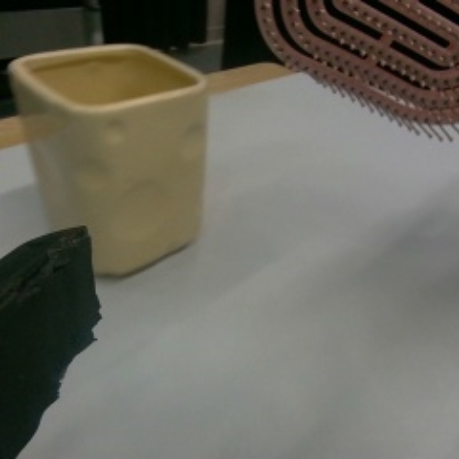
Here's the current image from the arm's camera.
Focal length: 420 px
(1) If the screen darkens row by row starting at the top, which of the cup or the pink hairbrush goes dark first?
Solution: The pink hairbrush
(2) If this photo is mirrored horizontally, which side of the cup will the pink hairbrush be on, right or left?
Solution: Left
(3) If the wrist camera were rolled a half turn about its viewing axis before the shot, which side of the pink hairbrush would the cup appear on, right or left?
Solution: Right
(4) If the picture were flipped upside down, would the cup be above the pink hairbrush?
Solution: Yes
